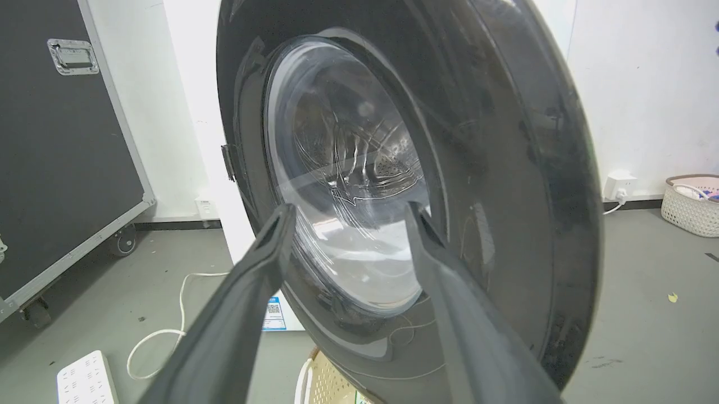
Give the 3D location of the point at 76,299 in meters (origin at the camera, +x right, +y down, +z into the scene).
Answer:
(-0.928, 0.345, 0.863)

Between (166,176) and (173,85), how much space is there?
1.234ft

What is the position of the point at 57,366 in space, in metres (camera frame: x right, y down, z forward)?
(-0.754, 0.433, 0.637)

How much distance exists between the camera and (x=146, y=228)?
122.1 cm

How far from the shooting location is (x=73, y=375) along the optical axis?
0.587 metres

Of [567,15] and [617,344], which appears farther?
[617,344]

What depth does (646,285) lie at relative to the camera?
0.737 m

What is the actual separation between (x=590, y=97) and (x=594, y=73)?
0.079m

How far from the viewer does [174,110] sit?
995 mm

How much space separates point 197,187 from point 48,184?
452 mm

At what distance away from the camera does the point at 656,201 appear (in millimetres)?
1072

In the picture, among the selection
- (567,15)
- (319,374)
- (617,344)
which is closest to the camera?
(567,15)

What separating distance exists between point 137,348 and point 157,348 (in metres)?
0.056

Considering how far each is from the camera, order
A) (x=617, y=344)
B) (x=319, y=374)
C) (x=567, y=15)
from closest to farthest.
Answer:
(x=567, y=15)
(x=319, y=374)
(x=617, y=344)

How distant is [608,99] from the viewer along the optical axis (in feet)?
3.008

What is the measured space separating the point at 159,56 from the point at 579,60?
140.5 cm

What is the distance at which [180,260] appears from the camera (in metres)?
1.017

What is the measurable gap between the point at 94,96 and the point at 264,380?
103.7cm

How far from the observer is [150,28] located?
2.874ft

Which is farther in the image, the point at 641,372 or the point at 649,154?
the point at 649,154

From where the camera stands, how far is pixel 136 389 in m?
0.577

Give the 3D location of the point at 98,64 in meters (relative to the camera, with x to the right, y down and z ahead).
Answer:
(-0.871, -0.441, 0.881)
